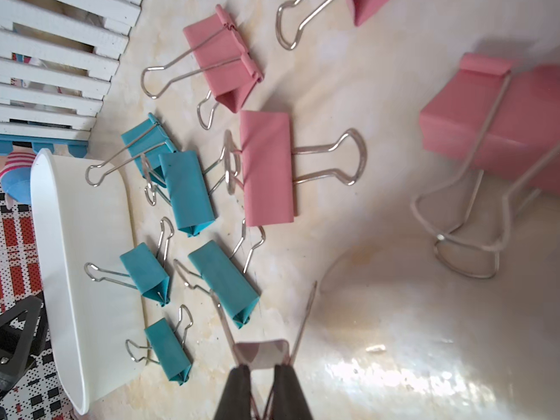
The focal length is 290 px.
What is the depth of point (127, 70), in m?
0.273
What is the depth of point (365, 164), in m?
0.119
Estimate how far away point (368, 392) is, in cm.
12.9
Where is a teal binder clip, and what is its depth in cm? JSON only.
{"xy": [169, 349], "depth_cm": 24.5}
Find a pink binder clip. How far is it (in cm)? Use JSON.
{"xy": [218, 44], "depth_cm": 16.0}
